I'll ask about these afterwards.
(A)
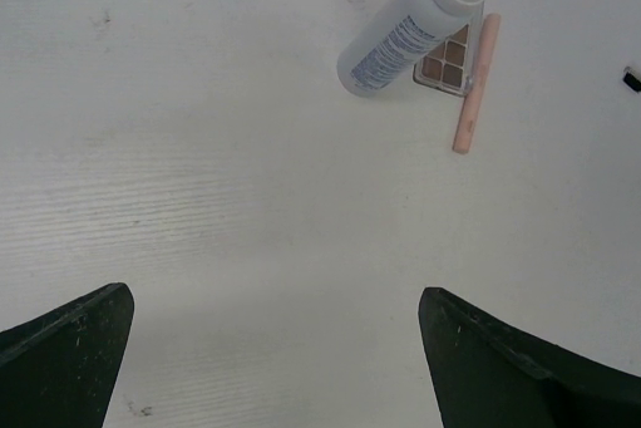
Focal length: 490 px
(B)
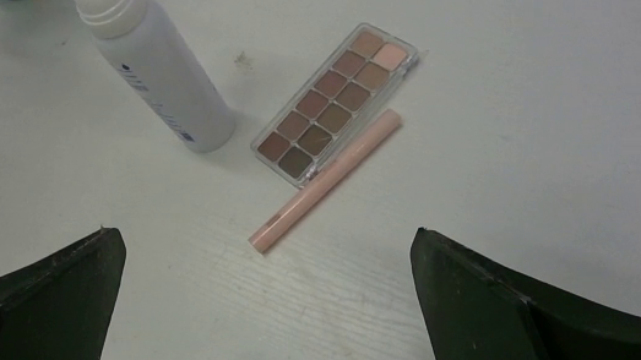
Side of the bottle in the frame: left.
